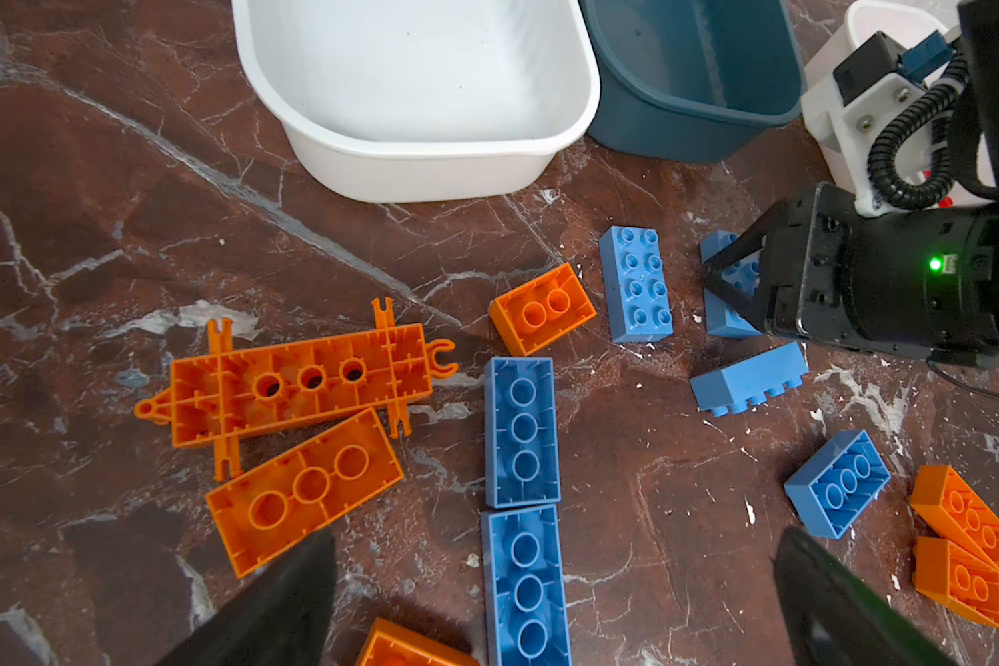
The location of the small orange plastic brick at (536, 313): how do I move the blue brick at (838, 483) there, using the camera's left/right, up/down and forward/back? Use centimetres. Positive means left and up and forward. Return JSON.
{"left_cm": 18.1, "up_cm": 9.6, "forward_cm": -3.2}
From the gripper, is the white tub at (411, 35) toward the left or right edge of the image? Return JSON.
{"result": "left"}
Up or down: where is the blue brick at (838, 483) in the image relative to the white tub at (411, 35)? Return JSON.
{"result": "down"}
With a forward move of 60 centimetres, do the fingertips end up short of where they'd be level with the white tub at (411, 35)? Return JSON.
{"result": false}
